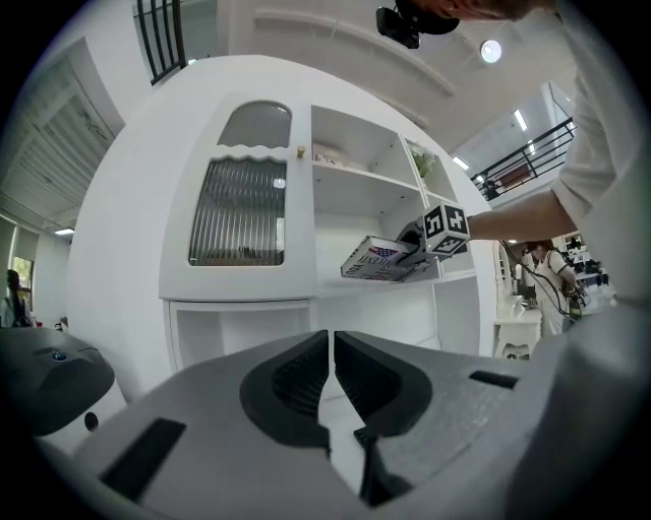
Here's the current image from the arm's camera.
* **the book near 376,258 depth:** 37.5 centimeters
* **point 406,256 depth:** 36.5 centimeters
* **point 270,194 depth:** 29.0 centimeters
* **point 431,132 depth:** 353.7 centimeters
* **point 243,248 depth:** 25.7 centimeters
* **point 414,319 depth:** 63.7 centimeters
